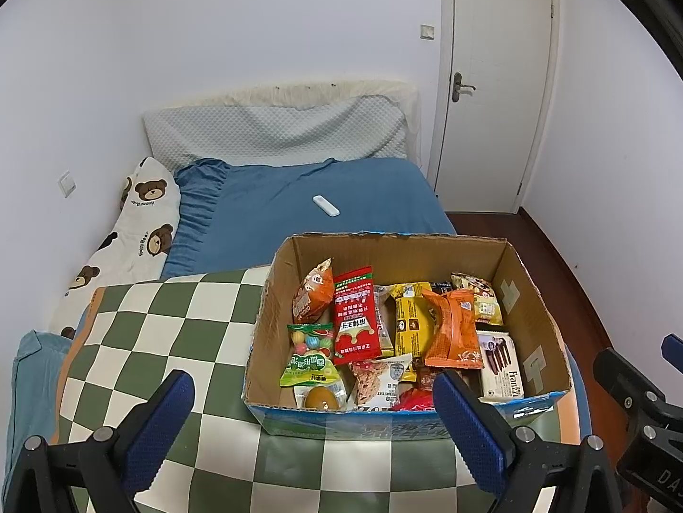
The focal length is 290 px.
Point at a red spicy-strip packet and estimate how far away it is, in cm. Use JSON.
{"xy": [356, 342], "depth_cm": 34.5}
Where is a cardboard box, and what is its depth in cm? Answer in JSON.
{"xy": [398, 258], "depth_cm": 41.0}
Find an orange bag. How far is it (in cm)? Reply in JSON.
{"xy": [453, 346], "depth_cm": 31.2}
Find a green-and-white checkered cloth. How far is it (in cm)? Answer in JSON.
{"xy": [239, 503], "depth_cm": 26.4}
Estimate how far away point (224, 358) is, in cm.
38.6
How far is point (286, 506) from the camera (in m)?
0.263
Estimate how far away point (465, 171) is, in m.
1.667
